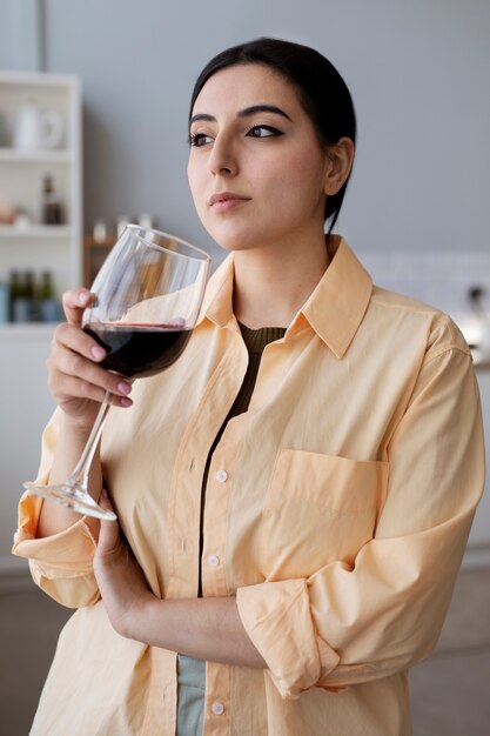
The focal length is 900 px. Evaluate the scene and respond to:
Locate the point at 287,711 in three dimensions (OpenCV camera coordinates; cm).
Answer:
(5, 44, 116)

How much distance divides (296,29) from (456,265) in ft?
5.08

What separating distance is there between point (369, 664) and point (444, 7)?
4585 millimetres

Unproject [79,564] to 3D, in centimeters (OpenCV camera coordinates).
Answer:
(-23, 28, 127)

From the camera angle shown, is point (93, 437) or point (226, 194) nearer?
point (93, 437)

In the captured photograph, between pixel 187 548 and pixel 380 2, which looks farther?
pixel 380 2

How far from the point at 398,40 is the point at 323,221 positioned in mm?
3925

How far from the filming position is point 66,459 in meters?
1.18

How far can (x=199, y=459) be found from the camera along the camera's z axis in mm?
1194

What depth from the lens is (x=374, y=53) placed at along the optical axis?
191 inches

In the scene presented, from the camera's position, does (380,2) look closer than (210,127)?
No

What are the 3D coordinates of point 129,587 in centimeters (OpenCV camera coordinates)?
(-15, 29, 120)

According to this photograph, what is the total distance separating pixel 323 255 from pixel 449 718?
5.98 feet

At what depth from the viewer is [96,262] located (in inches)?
179

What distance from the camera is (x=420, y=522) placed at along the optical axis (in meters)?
1.12

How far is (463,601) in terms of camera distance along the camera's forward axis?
3525 mm

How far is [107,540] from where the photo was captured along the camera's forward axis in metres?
1.21

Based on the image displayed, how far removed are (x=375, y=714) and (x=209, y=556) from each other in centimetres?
31

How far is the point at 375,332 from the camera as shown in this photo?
1237 millimetres

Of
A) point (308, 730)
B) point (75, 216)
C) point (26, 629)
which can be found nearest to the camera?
point (308, 730)

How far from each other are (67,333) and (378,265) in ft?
13.4

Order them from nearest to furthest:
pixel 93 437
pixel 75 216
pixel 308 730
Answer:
pixel 93 437, pixel 308 730, pixel 75 216

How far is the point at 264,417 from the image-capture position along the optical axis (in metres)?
1.18
